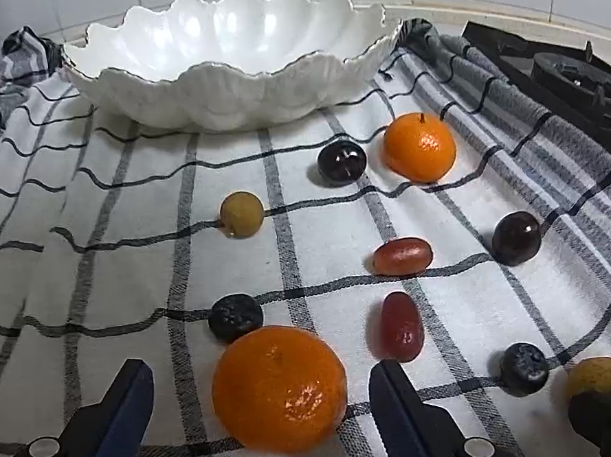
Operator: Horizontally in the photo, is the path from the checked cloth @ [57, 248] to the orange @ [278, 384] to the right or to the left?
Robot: Right.
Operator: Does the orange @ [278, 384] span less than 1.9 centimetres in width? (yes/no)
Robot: No.
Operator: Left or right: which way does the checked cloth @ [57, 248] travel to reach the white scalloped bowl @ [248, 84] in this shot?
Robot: Right.
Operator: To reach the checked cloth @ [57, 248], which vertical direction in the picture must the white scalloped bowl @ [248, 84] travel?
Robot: Down.
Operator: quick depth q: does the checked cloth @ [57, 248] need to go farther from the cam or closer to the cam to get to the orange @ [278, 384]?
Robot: Closer.
